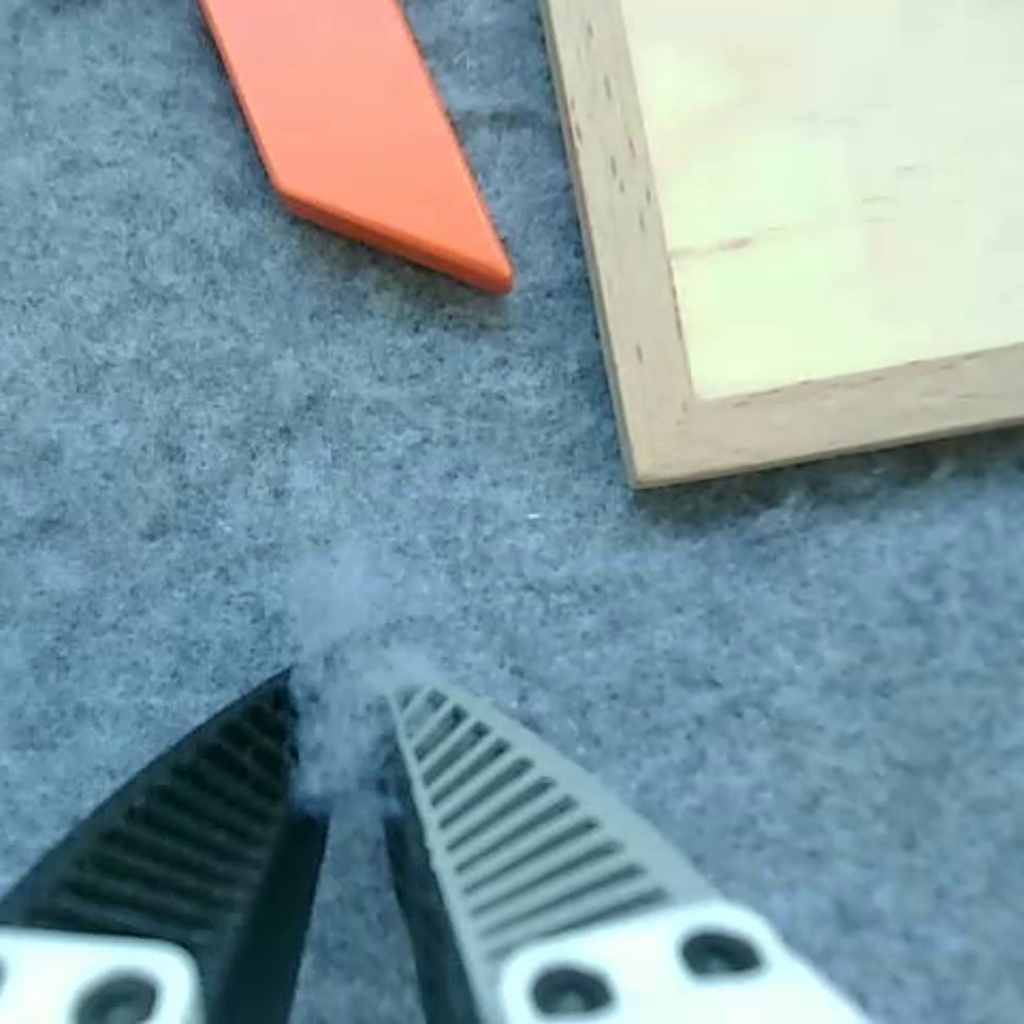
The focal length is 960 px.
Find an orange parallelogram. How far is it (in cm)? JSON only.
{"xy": [355, 116], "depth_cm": 12.8}
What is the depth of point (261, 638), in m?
0.13
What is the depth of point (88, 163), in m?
0.14
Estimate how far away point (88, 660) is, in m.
0.14
